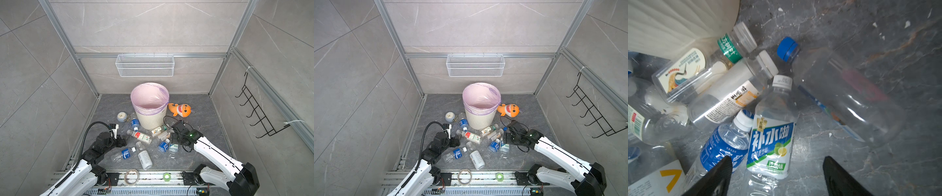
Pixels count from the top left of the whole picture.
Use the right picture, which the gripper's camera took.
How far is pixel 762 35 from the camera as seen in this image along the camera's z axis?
0.205m

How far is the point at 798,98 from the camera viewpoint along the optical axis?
0.200m

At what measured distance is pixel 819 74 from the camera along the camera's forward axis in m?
0.139

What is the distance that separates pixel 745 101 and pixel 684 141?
0.591ft

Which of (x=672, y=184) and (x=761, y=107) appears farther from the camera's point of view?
(x=672, y=184)

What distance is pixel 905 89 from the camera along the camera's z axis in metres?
0.179

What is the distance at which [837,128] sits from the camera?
193 mm

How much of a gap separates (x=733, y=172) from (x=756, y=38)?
0.661 ft

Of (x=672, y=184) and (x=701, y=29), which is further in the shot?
(x=672, y=184)

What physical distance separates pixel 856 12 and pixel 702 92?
27.8 cm

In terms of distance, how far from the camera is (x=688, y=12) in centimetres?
13.3

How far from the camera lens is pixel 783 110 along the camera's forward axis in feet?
0.492

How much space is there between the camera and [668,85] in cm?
16.2

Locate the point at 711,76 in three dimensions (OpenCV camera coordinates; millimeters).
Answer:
(-100, -31, 166)

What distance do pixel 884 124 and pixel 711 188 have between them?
0.580 ft

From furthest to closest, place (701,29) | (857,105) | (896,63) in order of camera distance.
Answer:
(896,63)
(701,29)
(857,105)

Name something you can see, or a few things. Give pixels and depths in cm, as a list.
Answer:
- blue-labelled bottle (722, 146): 15.3 cm
- lime-labelled bottle (772, 144): 14.4 cm
- blue-capped bottle (840, 94): 13.4 cm

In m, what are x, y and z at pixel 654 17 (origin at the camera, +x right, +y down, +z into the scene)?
(-0.128, -0.079, 0.115)
